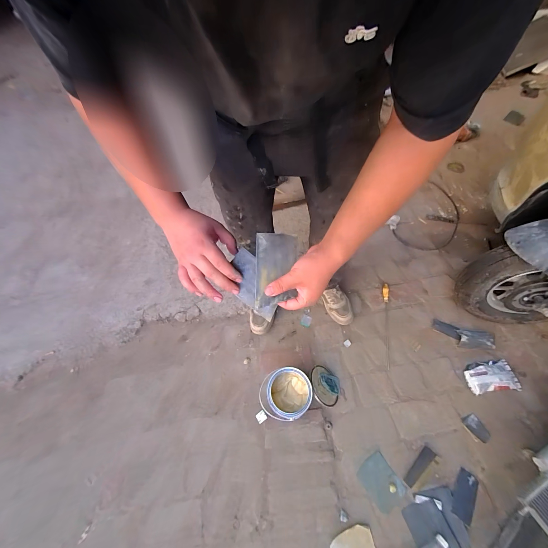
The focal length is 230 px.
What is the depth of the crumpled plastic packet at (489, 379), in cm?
88.0
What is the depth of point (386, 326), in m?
1.020
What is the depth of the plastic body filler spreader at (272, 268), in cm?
40.7
